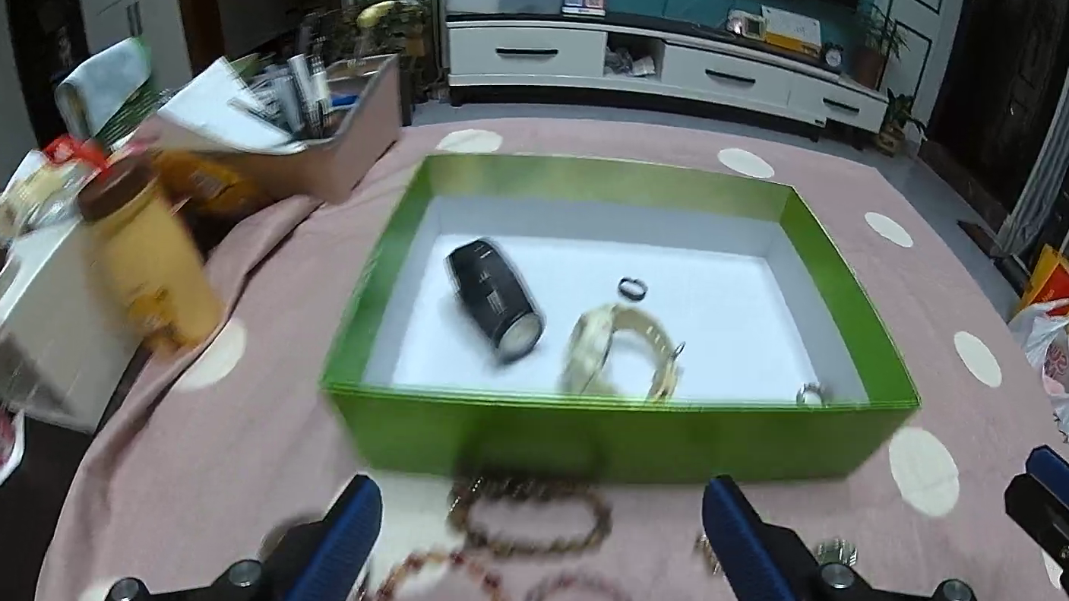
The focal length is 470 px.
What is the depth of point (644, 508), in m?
0.22
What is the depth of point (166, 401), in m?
0.24
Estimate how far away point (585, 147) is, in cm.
47.3
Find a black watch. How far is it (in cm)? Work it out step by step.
Pixel: (494, 300)
Edges: (463, 245), (528, 353)
Size in the image = sqrt((528 - 463)**2 + (353 - 245)**2) = 126 px
True size ~ 7.3 cm
Distance from the camera = focal length * true size / size in the image = 470 * 7.3 / 126 = 27.2 cm
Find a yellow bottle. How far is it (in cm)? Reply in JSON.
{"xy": [145, 267], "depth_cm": 21.5}
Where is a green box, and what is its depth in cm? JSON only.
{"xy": [616, 438], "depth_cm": 18.8}
